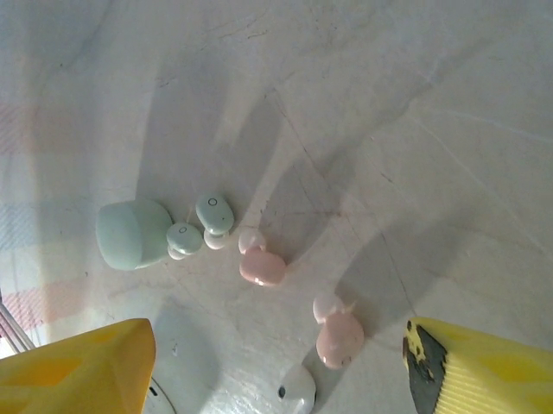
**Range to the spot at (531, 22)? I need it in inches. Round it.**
around 3 inches

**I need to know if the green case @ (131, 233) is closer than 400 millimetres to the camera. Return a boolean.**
true

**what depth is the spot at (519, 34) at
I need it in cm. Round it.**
around 9 centimetres

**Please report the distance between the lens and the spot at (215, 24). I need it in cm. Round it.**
around 16 centimetres

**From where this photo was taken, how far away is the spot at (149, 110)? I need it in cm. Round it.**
around 20 centimetres

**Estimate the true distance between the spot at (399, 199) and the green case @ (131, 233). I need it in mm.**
around 141 millimetres

